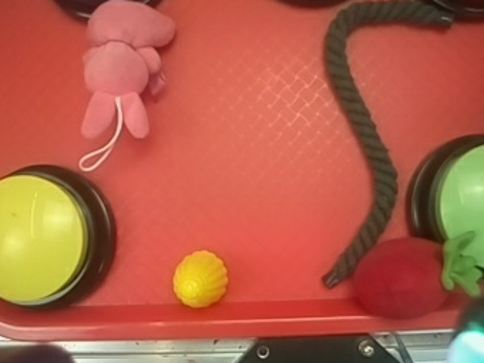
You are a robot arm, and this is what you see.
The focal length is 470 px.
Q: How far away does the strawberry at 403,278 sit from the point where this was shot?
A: 24.5 cm
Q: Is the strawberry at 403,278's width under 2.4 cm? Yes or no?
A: No
